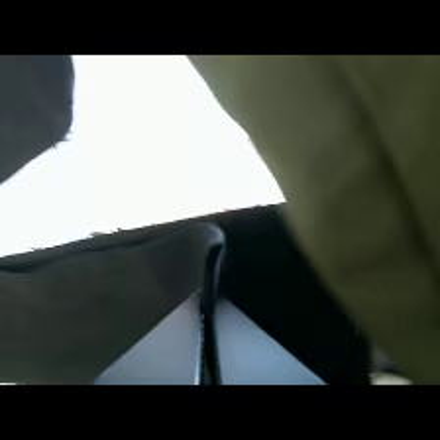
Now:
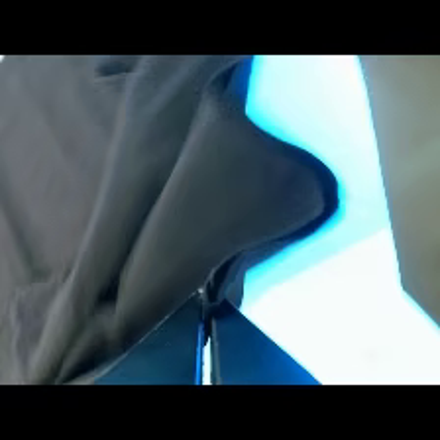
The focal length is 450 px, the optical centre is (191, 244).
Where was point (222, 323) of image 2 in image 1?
on the gripper
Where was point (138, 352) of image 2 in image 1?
on the gripper
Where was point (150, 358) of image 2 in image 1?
on the gripper
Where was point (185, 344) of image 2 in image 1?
on the gripper
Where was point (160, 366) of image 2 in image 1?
on the gripper
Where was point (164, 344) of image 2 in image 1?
on the gripper
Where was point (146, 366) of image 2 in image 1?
on the gripper
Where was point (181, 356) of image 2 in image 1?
on the gripper
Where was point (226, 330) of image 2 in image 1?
on the gripper
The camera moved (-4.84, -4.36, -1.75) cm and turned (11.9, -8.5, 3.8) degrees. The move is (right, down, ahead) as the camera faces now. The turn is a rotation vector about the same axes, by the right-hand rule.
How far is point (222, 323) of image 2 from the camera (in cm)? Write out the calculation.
In image 1: it moves with the camera, so can't triangulate
Depth by eye ≈ 13.4 cm
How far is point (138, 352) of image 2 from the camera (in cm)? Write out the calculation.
In image 1: it moves with the camera, so can't triangulate
Depth by eye ≈ 11.4 cm
